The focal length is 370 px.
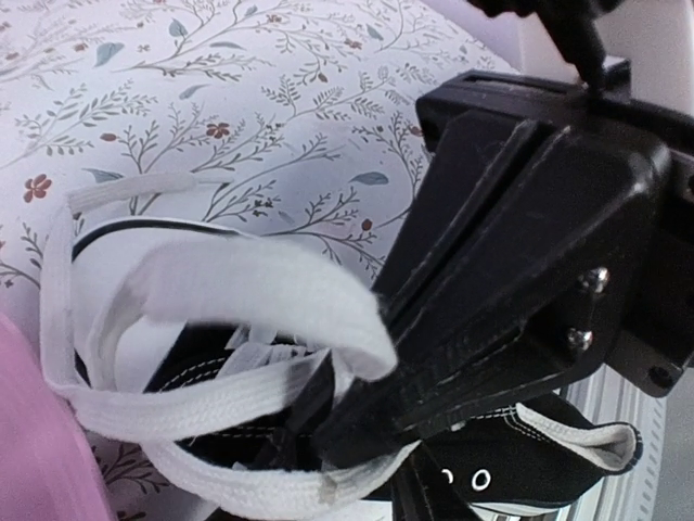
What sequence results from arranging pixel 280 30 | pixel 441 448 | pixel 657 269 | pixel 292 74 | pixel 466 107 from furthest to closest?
pixel 280 30, pixel 292 74, pixel 441 448, pixel 466 107, pixel 657 269

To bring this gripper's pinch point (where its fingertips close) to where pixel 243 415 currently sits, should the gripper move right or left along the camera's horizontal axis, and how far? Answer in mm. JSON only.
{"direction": "left", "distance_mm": 20}

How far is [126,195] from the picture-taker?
0.506 ft

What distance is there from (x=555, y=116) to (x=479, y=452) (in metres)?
0.114

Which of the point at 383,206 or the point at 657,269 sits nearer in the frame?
the point at 657,269

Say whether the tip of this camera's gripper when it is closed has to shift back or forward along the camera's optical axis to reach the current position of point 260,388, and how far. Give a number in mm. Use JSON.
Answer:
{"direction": "back", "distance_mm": 25}

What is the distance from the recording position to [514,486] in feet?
0.384

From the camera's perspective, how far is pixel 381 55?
30.6cm

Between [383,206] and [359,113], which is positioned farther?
[359,113]

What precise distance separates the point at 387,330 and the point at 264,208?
0.129m

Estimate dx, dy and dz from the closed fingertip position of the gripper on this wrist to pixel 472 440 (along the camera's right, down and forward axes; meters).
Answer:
(0.046, 0.015, 0.024)

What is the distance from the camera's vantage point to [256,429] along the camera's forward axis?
0.099 m

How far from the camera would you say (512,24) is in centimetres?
43.5

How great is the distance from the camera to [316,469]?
0.071m

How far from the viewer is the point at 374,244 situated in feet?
0.635

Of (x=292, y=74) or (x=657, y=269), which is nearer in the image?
(x=657, y=269)

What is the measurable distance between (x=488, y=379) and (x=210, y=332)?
78 millimetres

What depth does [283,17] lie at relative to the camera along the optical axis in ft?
0.933

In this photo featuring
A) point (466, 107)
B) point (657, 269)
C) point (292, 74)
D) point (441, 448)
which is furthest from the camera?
point (292, 74)

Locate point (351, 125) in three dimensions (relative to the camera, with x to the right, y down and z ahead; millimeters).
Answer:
(5, -87, 237)

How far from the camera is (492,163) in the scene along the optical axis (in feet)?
0.219

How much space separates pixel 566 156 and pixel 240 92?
0.209 metres

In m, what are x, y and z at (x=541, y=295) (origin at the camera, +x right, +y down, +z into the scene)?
(0.032, 0.007, 0.054)

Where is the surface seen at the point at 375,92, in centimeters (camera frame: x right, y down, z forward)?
(2.5, -12.6, 26.8)

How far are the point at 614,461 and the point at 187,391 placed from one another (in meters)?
0.168

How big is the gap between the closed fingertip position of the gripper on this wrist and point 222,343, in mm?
45

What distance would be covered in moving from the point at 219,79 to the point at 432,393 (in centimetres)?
22.8
